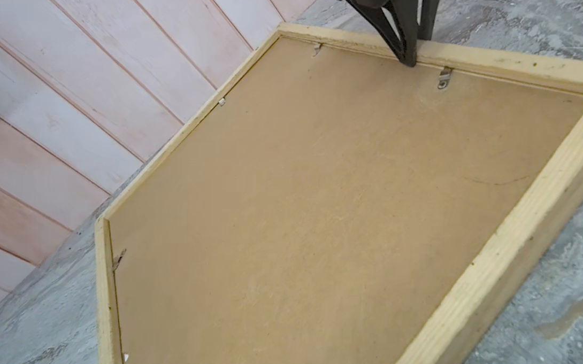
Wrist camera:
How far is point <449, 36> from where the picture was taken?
30.0 centimetres.

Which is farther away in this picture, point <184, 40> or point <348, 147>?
The farther one is point <184, 40>.

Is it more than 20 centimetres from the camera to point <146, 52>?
Yes.

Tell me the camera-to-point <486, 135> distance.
Maybe 19.7 centimetres.

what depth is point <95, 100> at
Close to 54.5 centimetres.

